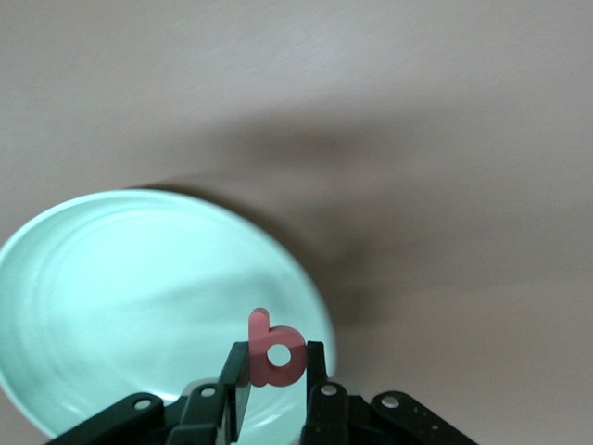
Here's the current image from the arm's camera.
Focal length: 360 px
Tell me the distance from the camera to the spot at (157, 24). Measure in cm. -> approximately 17.3cm
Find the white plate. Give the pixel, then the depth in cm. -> I can't answer that: there isn't a white plate in the photo.
Please report the distance between the lens and the spot at (82, 355). Measure in cm. -> approximately 22.9cm
Give a pixel on the green plate, and its distance along the optical axis in cm. -> (121, 297), 21.7cm
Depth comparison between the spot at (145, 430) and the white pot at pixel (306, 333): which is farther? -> There isn't a white pot in this view.
